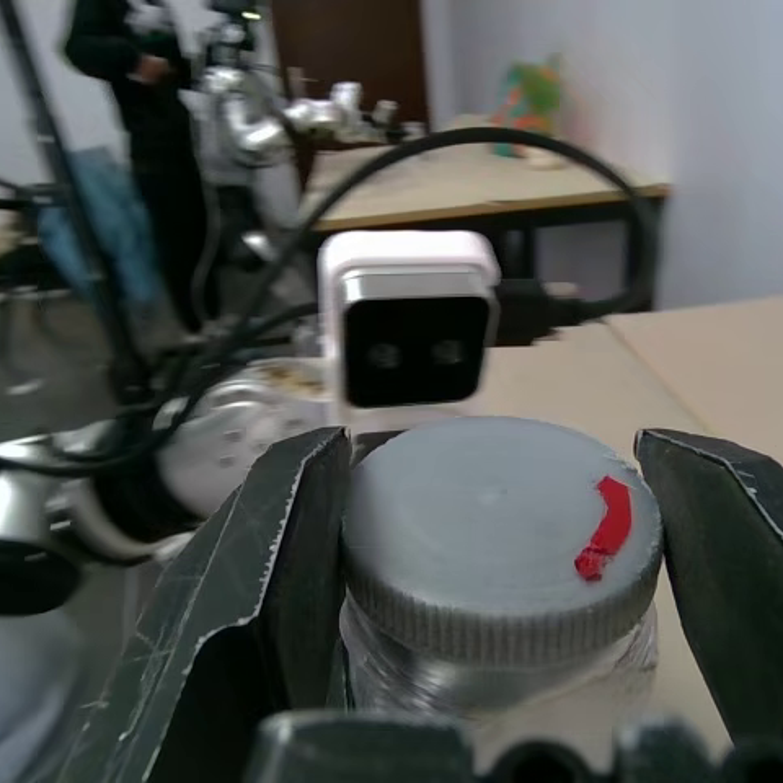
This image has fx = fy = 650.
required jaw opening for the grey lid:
4.2 cm.
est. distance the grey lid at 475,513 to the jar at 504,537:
0.6 cm.
